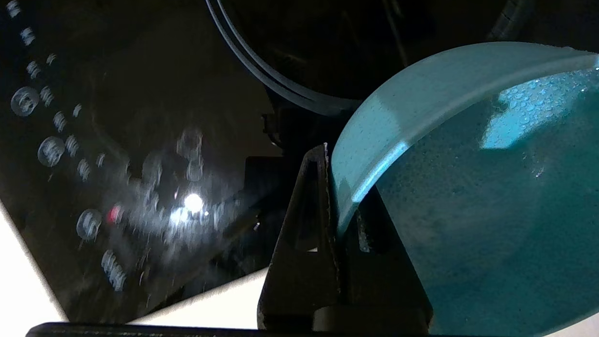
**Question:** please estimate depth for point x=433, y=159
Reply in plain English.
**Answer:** 14.5 centimeters.

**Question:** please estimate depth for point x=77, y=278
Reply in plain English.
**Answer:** 20.4 centimeters.

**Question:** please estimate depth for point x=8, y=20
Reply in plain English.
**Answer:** 18.2 centimeters.

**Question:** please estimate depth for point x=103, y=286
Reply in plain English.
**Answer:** 20.6 centimeters.

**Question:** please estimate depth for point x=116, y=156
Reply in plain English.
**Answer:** 19.8 centimeters.

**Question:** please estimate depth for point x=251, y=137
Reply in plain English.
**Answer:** 20.4 centimeters.

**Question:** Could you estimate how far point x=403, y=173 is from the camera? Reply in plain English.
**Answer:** It's roughly 14.7 centimeters from the lens.

